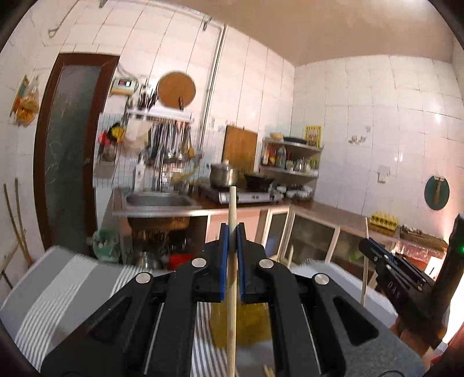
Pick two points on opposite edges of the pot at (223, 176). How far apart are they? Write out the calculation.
Physical size: about 23.3 cm
Opposite edges: (209, 174), (238, 173)
Apparent size = sqrt((238 - 209)^2 + (174 - 173)^2) = 29 px
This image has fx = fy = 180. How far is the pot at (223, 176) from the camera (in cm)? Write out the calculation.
Distance from the camera = focal length * physical size / apparent size = 180 * 23.3 / 29 = 144.6 cm
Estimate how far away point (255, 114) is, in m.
1.946
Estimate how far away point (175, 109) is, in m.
1.405
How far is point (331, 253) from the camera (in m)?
1.290
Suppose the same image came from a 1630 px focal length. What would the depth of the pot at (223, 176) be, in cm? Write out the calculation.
Distance from the camera = focal length * physical size / apparent size = 1630 * 23.3 / 29 = 1309.6 cm
